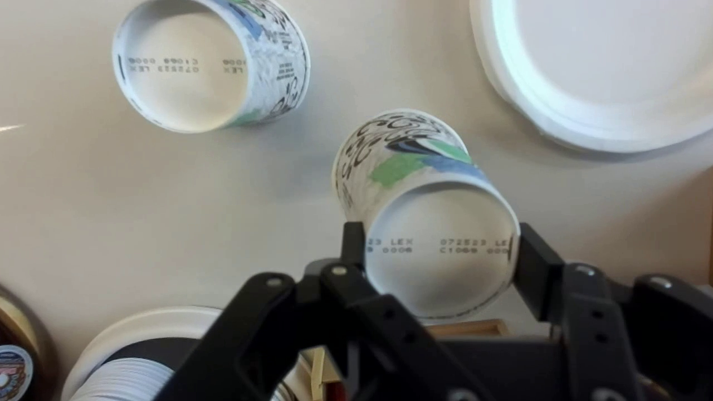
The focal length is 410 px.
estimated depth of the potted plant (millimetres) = No potted plant in view
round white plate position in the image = 590,125
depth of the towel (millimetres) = Not found
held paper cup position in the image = 429,218
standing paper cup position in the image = 211,64
